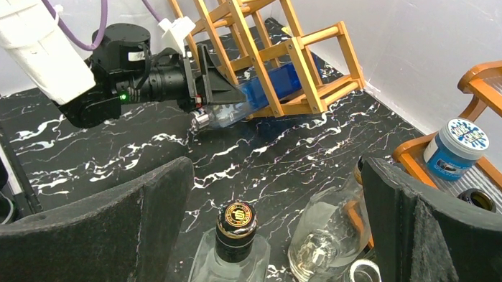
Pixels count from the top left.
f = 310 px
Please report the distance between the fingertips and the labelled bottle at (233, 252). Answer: 0.114 m.
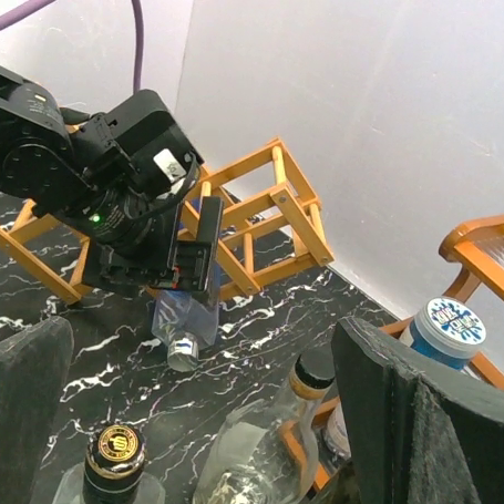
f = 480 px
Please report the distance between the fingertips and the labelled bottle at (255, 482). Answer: 0.285 m.
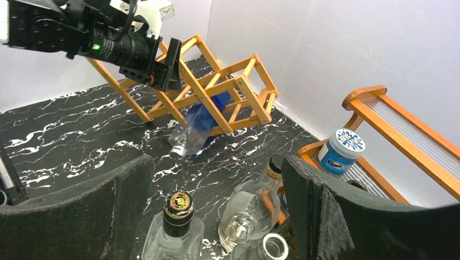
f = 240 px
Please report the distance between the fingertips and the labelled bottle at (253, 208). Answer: 0.247 m.
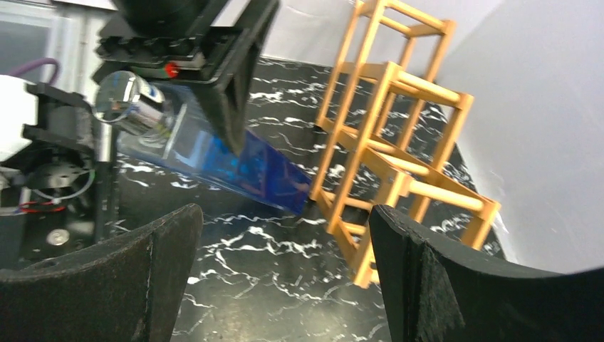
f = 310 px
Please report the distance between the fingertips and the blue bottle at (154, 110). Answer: 0.108 m.
